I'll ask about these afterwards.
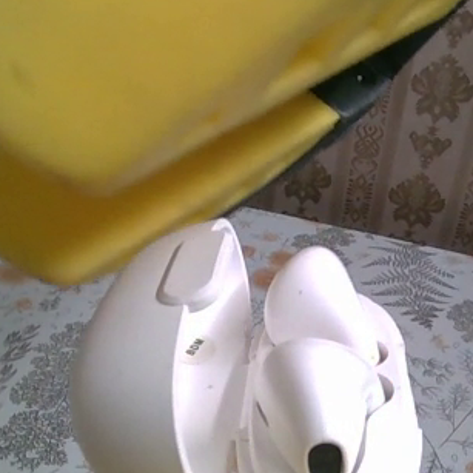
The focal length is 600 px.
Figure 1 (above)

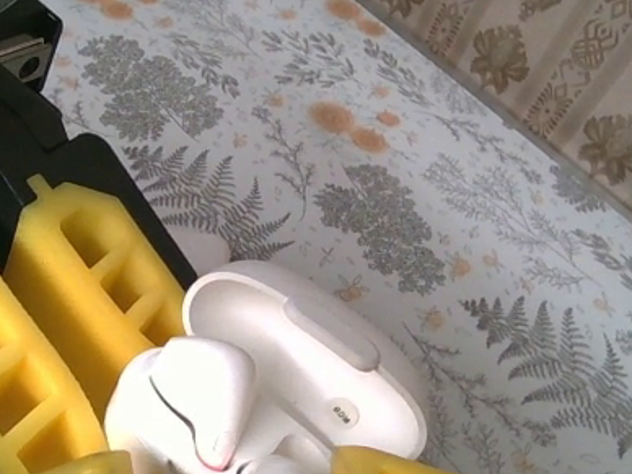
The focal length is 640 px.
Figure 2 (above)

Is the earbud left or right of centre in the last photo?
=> Left
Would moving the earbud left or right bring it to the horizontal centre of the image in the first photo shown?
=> Left
